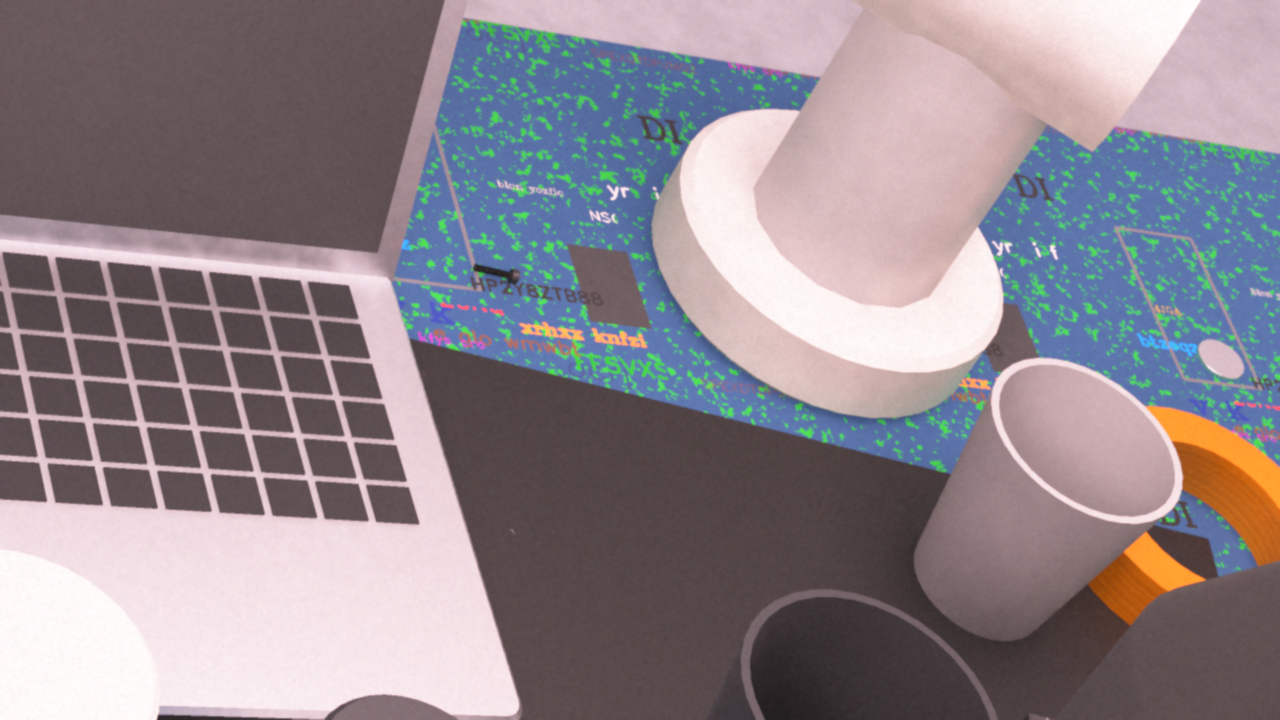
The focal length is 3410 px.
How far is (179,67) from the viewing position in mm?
1174

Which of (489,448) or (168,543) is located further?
(489,448)

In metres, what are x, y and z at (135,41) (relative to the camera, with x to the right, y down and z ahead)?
(-0.172, -0.109, 1.163)

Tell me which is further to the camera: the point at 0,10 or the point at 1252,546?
the point at 1252,546

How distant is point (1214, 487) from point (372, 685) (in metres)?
0.419

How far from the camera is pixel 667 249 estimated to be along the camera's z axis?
4.351 feet

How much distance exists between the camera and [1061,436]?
4.187 ft

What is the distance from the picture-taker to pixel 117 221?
1190mm

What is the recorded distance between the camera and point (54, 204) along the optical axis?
1177mm

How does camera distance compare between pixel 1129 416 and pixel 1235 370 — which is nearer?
pixel 1129 416

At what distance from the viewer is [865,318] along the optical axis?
4.302 feet

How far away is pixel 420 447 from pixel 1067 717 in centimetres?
31.7

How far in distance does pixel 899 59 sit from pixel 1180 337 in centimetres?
26.2

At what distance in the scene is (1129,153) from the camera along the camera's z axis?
153.4 centimetres

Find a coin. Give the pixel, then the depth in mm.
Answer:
(1220, 360), 1450 mm

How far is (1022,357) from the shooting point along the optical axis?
54.97 inches

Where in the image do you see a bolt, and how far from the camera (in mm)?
(509, 275), 1290 mm

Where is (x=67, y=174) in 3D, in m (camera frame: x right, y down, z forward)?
(-0.197, -0.064, 1.174)

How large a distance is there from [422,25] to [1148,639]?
404 millimetres
